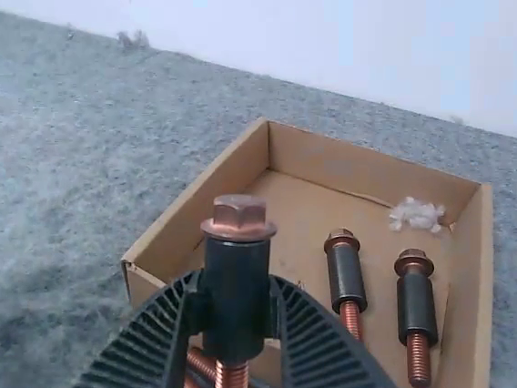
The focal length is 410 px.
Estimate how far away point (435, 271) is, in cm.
24.3
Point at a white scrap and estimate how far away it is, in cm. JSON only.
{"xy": [413, 212], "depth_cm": 26.8}
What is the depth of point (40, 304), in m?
0.215
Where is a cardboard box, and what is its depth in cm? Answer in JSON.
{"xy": [320, 183], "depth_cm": 30.1}
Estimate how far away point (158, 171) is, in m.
0.307
